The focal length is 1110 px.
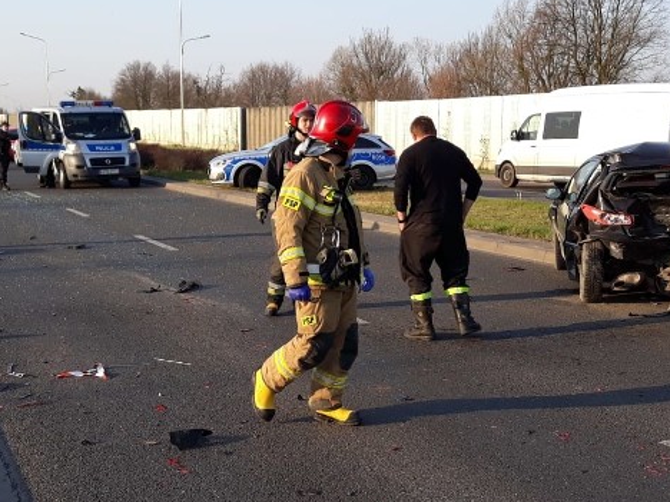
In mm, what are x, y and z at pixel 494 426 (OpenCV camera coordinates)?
(923, 1018, 6429)

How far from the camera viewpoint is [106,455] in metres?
5.95

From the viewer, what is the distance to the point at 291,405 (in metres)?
6.96

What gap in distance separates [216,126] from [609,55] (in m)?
19.7

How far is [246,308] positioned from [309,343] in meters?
4.65

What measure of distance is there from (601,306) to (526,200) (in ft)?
41.6

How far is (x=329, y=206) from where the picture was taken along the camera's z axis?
612 centimetres

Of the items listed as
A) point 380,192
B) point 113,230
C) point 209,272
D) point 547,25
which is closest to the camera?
point 209,272

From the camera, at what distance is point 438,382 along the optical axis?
296 inches

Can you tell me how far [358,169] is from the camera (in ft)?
85.6

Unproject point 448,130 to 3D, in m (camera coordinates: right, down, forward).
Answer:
(4.37, -4.62, 42.58)

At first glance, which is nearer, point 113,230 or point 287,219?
point 287,219

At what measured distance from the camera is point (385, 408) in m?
6.87

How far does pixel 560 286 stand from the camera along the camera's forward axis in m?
12.0

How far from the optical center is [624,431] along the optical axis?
6332 mm

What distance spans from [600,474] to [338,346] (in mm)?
1613

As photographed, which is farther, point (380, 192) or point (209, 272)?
point (380, 192)

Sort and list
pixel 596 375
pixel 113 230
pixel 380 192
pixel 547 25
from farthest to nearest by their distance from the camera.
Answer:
pixel 547 25, pixel 380 192, pixel 113 230, pixel 596 375

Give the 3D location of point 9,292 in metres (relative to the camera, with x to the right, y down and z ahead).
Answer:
(-3.49, 0.44, 11.78)

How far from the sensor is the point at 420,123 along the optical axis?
9.35 metres

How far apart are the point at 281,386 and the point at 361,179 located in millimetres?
20171

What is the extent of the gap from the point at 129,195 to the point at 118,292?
53.2ft

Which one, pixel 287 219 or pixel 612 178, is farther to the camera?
pixel 612 178
